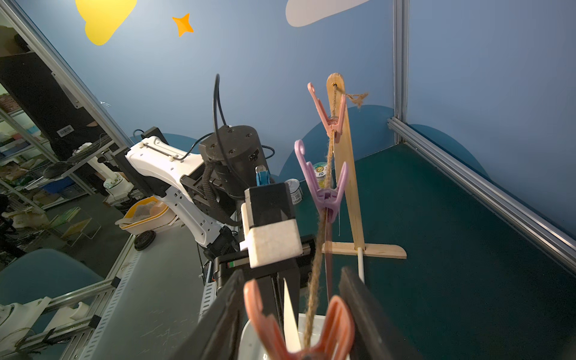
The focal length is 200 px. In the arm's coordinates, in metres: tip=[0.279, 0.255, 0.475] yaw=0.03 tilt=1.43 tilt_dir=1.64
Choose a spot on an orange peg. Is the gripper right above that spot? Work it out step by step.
Orange peg: pixel (337, 324)
Where the gripper would land: below the picture
Gap right in the picture ≈ 0.019 m
Gap up in the picture ≈ -0.016 m, ignoring height (the point only appears above the landing spot because of the viewpoint)
Picture right, in the arm's axes = (cos(yaw), sin(yaw)) = (cos(0.03), sin(0.03)) = (1.000, 0.030)
Picture up, in the arm's axes = (-sin(yaw), cos(yaw)) = (-0.030, 1.000)
Move = gap right × picture right + gap up × picture up = 0.019 × (1.000, 0.030) + (-0.016) × (-0.030, 1.000) = (0.019, -0.015) m
Goal = tip + move = (0.279, 0.255) + (0.019, -0.015) = (0.298, 0.240) m
Distance to move = √(0.019² + (-0.015)²) = 0.024 m
Lined up (within 0.02 m)? 0.024 ≥ 0.02, so no
